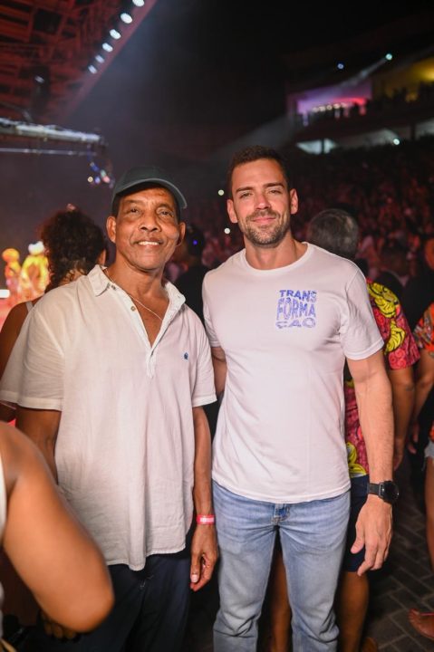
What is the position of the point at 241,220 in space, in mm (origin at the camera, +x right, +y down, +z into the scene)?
(112, -485, 2137)

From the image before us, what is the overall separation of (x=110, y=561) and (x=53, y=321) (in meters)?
0.88

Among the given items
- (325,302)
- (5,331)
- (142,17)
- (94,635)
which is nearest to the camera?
(94,635)

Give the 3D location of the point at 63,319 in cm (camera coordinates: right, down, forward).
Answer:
(-55, -2, 168)

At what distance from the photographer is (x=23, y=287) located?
9.27 metres

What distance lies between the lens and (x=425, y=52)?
2252 cm

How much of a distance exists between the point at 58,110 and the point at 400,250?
401 inches

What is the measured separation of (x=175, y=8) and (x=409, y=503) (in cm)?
1164

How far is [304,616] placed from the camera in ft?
6.74

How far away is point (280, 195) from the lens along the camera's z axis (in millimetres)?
2125

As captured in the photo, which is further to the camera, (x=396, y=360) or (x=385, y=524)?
(x=396, y=360)

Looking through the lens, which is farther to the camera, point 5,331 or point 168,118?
point 168,118

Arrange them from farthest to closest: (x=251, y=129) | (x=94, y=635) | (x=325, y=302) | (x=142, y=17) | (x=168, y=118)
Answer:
1. (x=251, y=129)
2. (x=168, y=118)
3. (x=142, y=17)
4. (x=325, y=302)
5. (x=94, y=635)

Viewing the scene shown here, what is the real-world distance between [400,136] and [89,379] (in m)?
24.1

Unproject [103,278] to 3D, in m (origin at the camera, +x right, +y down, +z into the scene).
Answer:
(-0.44, -0.19, 1.81)

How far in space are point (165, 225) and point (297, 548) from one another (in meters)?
1.50

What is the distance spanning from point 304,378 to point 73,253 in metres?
1.64

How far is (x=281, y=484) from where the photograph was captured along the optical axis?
6.44 ft

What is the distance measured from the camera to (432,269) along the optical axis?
3932mm

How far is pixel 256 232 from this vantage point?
2.06 meters

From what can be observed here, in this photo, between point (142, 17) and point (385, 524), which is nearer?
point (385, 524)

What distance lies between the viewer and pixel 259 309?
2037 mm

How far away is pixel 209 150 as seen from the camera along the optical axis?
22.8m
